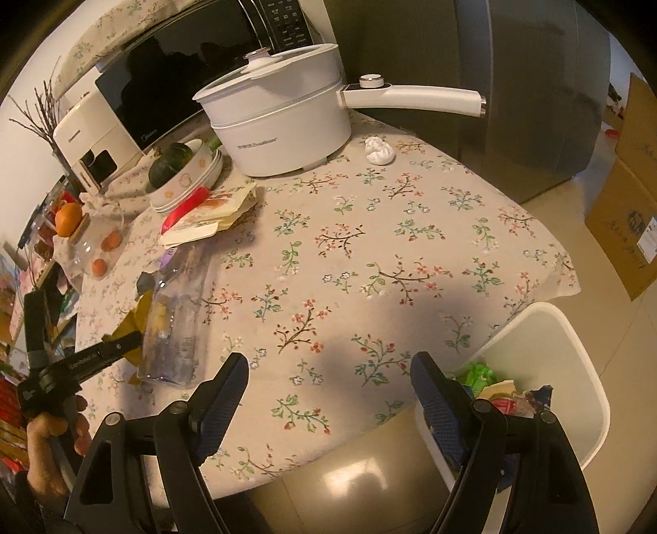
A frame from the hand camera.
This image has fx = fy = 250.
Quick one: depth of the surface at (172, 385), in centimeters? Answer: about 23.1 centimeters
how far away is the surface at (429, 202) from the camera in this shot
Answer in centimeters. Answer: about 27.0 centimeters
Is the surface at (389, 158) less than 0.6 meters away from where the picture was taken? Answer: yes
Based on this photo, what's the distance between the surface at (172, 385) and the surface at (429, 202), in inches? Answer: about 14.3 inches
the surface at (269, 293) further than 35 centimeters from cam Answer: no
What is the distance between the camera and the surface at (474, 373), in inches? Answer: about 13.6 inches
